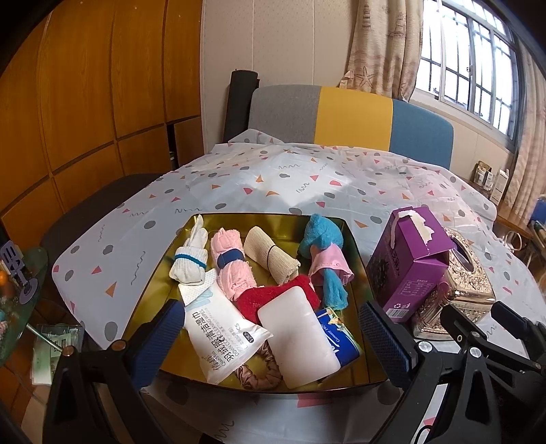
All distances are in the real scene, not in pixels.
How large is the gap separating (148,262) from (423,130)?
1224 mm

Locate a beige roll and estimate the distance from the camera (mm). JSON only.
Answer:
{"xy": [270, 254], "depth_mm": 292}

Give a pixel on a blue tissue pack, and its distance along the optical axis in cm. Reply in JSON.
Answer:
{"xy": [341, 336], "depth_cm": 20.2}

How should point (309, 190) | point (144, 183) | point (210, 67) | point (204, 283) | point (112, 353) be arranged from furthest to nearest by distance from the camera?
point (210, 67) > point (144, 183) > point (309, 190) > point (204, 283) > point (112, 353)

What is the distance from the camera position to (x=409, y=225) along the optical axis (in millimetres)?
218

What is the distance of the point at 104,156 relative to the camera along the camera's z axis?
0.697 m

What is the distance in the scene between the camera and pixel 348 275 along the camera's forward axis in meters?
0.269

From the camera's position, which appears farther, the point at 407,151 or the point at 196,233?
the point at 407,151

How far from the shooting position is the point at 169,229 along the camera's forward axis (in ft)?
1.379

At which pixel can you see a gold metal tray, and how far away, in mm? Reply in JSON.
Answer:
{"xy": [161, 294], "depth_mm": 258}

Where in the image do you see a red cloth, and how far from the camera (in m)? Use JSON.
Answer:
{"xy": [271, 295], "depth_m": 0.235}

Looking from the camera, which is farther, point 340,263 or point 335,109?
point 335,109

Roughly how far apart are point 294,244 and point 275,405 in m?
0.268

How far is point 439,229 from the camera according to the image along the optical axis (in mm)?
193

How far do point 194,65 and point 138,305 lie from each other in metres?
1.566

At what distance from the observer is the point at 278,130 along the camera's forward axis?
99.7cm

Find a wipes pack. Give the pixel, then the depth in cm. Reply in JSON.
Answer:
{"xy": [222, 335], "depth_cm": 19.3}

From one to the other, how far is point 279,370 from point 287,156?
63.7 centimetres

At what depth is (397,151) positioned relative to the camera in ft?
2.728

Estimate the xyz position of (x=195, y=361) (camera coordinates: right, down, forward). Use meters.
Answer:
(-0.088, 0.143, 0.202)

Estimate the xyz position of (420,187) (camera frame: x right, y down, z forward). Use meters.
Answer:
(0.526, -0.180, 0.582)

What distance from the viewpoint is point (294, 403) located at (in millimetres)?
170

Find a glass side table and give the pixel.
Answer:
(20, 290)
